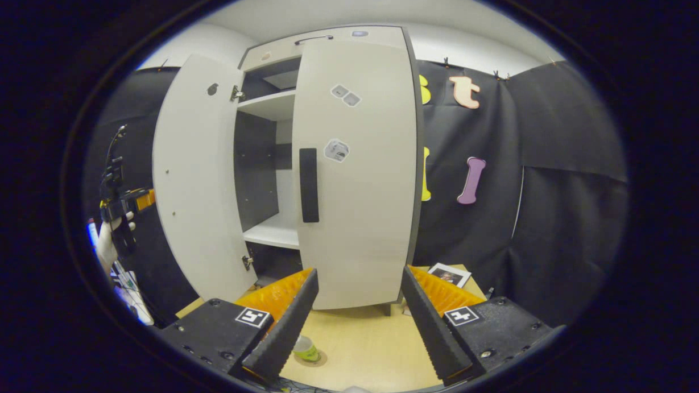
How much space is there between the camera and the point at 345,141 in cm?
31.9

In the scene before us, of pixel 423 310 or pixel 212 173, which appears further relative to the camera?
pixel 212 173

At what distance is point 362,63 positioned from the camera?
0.918 feet

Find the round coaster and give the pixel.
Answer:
(321,360)

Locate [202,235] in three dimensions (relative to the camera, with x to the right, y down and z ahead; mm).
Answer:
(-371, 107, 335)

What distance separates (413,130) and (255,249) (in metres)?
0.633

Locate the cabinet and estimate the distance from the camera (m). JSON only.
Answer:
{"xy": [285, 133], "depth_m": 0.668}

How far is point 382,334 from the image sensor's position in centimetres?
39.9

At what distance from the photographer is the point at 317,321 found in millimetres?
460

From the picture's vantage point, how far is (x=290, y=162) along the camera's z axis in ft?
2.265

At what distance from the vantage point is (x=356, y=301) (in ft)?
1.314

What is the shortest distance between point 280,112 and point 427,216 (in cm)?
88.3

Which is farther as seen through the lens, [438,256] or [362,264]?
[438,256]

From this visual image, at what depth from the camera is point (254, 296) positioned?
8.9 cm

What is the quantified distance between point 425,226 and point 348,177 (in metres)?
0.754

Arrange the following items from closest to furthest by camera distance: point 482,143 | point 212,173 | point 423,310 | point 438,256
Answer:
1. point 423,310
2. point 212,173
3. point 482,143
4. point 438,256

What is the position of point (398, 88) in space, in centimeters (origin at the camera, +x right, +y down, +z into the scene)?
(10.0, -25.5, 30.4)

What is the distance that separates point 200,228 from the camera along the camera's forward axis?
0.330 m

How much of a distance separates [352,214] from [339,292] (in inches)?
9.08
